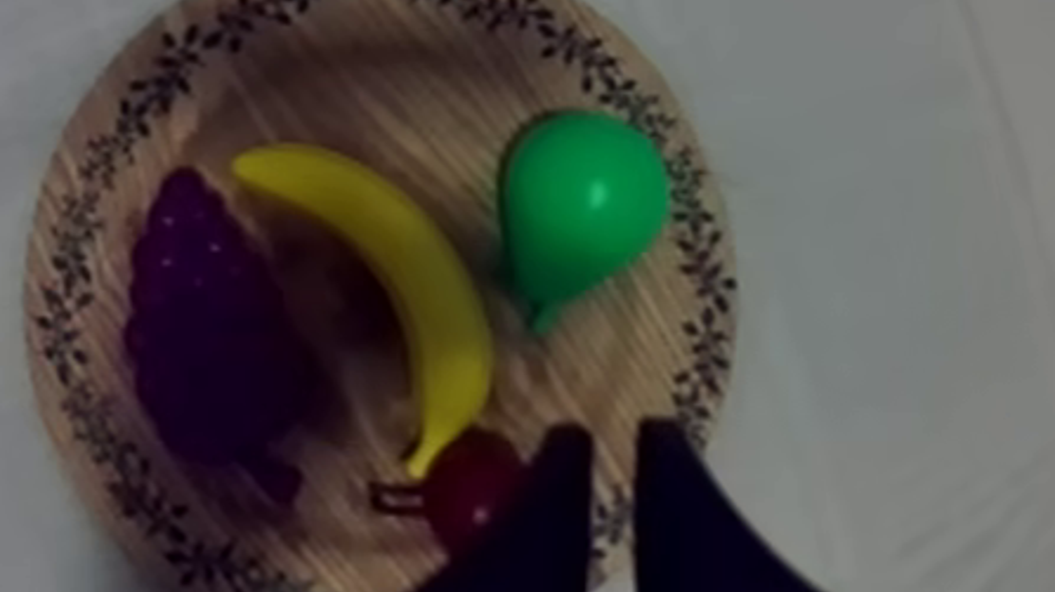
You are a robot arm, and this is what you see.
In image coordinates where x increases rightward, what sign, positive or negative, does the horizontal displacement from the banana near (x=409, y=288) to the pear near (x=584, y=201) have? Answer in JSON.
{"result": "positive"}
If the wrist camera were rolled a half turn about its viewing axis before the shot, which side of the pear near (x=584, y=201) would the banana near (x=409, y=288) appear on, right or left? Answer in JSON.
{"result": "right"}
